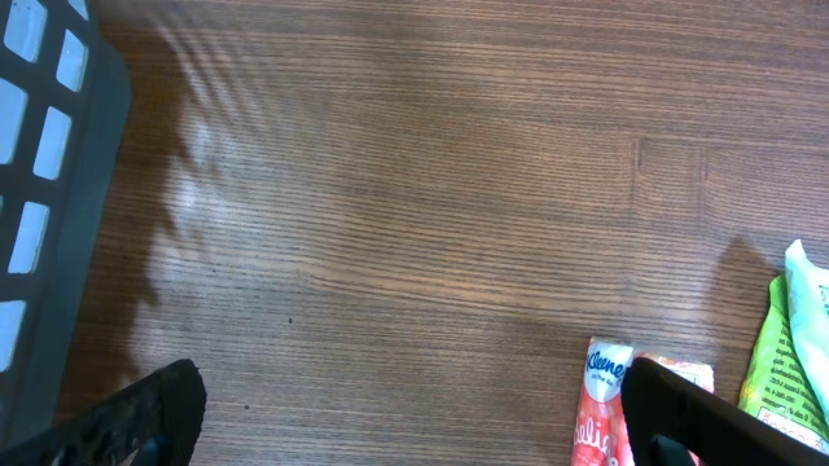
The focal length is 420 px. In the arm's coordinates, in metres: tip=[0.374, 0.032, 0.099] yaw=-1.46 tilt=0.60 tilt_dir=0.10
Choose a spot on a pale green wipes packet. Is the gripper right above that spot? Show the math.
Pale green wipes packet: at (779, 400)
Where the gripper would land: (409, 335)
Error right in the image ≈ 0.169 m
Error up in the image ≈ -0.026 m
Image right, in the arm's axes = (cos(yaw), sin(yaw)) = (cos(-1.46), sin(-1.46)) = (0.111, -0.994)
Image up, in the arm's axes = (-sin(yaw), cos(yaw)) = (0.994, 0.111)
Move = error right * image right + error up * image up = 0.169 * (0.111, -0.994) + (-0.026) * (0.994, 0.111) = (-0.007, -0.171) m
New position = tip + move = (0.374, 0.032) + (-0.007, -0.171) = (0.367, -0.139) m
Length of the move = sqrt((-0.007)^2 + (-0.171)^2) = 0.171 m
Lined up (within 0.02 m)? 0.171 >= 0.02, so no
